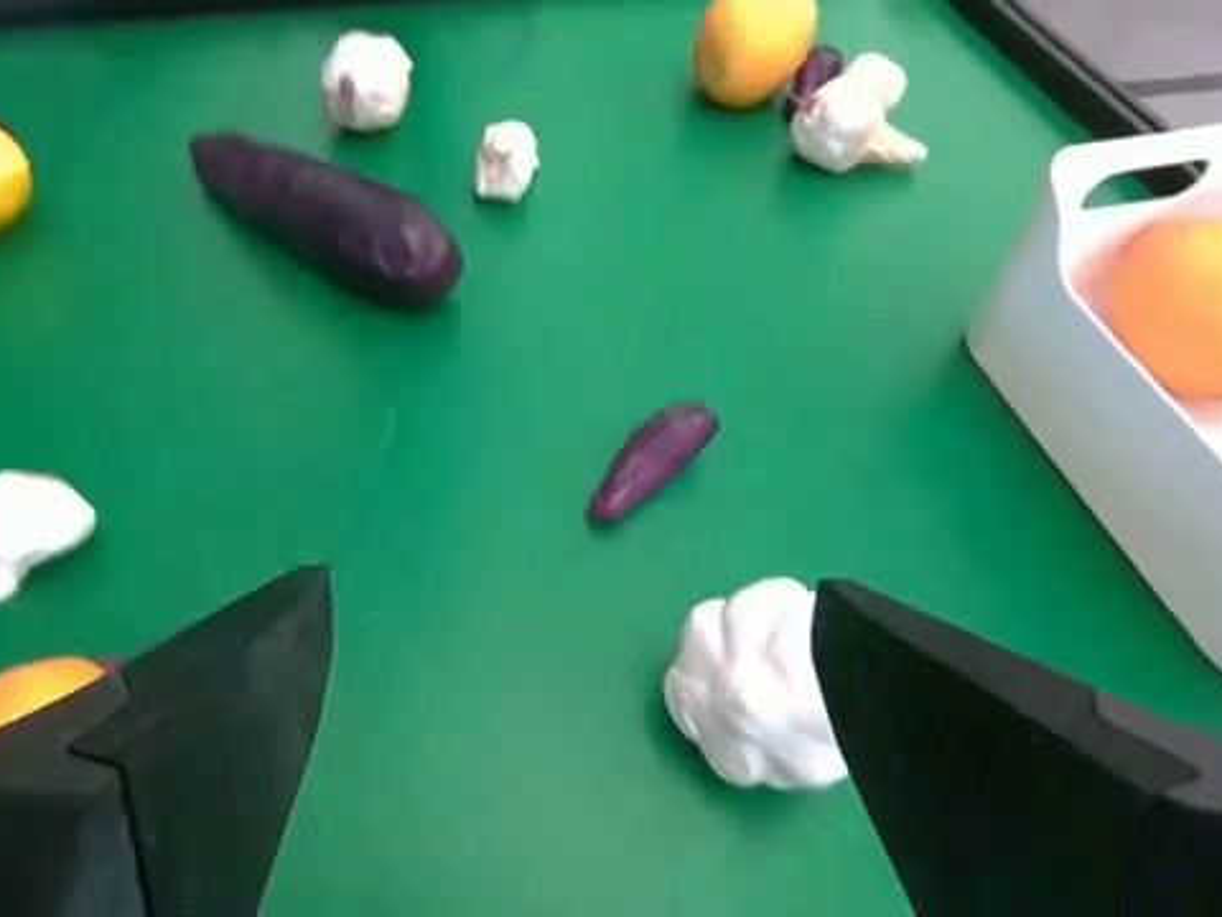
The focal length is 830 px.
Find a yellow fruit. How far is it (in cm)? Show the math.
Location: (759, 47)
Edges: (693, 53), (808, 53)
Size in pixels = 808 - 693 = 115 px
Real size ≈ 6.0 cm
Depth = focal length · real size / size in pixels = 830 · 6.0 / 115 = 43.3 cm
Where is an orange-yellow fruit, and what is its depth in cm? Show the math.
Location: (1210, 284)
Edges: (1209, 220), (1209, 398)
Size in pixels = 398 - 220 = 178 px
Real size ≈ 6.8 cm
Depth = focal length · real size / size in pixels = 830 · 6.8 / 178 = 31.7 cm
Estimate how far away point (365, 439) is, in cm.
30.8
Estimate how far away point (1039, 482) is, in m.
0.312
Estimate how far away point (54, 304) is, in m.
0.343
